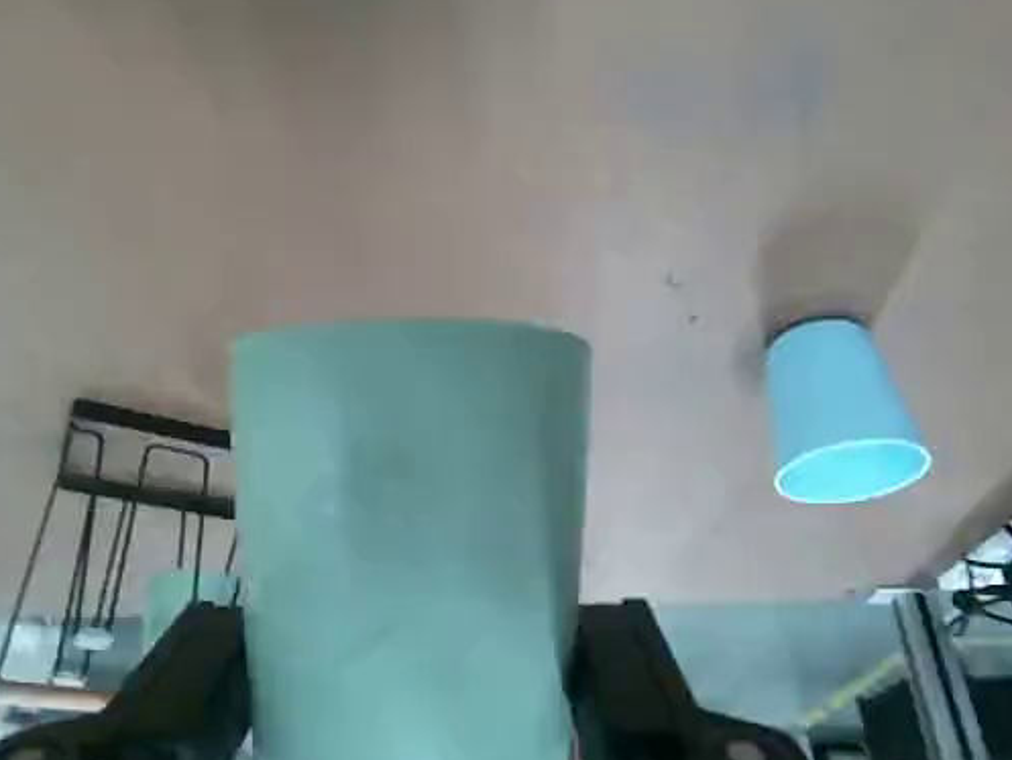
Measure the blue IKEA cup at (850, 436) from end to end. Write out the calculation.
True size ≈ 10.3 cm
Opposite edges: (841, 319), (855, 502)
Apparent size = √((855 − 841)² + (502 − 319)²) = 184 px
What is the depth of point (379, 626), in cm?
11.0
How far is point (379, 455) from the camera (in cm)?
10.8
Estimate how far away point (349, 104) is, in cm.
31.4
